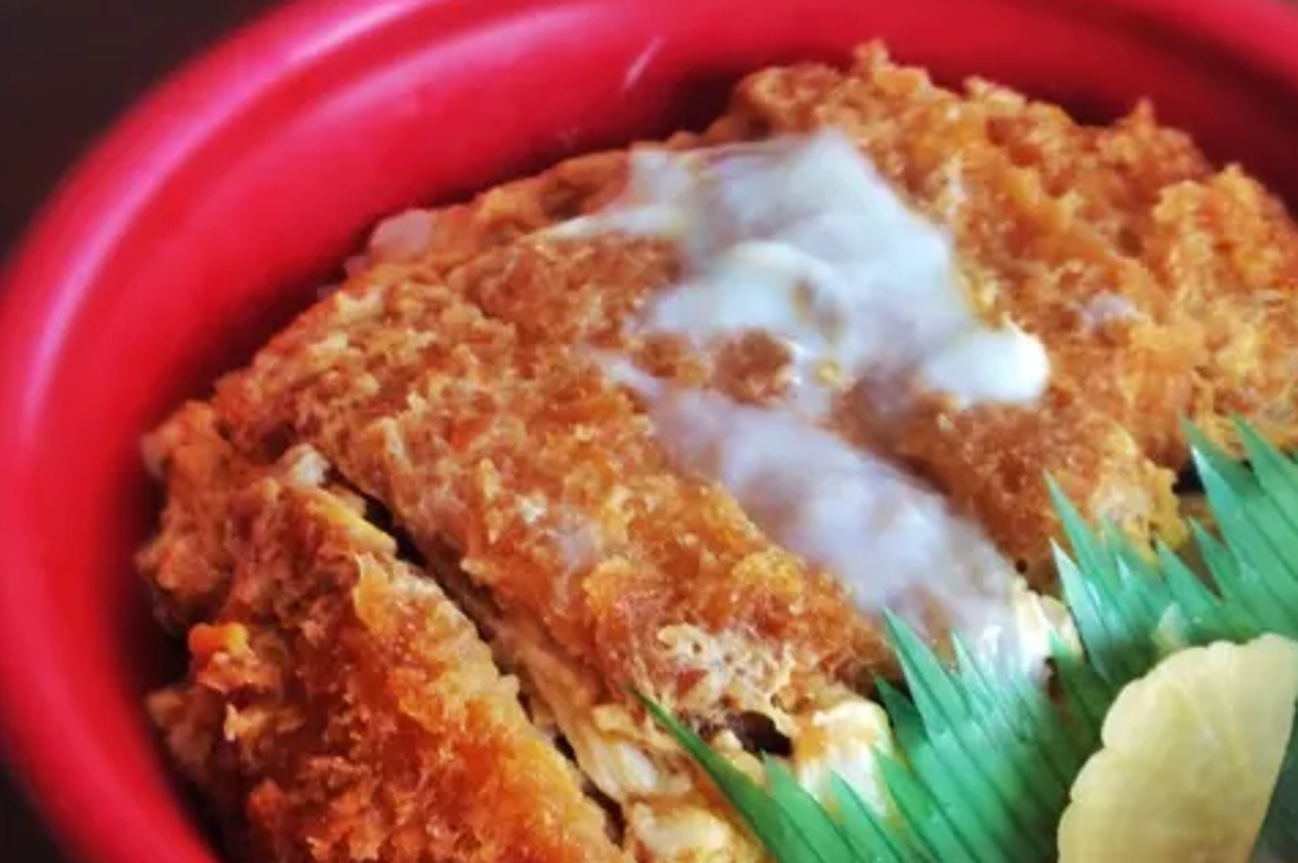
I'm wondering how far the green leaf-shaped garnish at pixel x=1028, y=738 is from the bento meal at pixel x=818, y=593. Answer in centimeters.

2.4 centimeters.

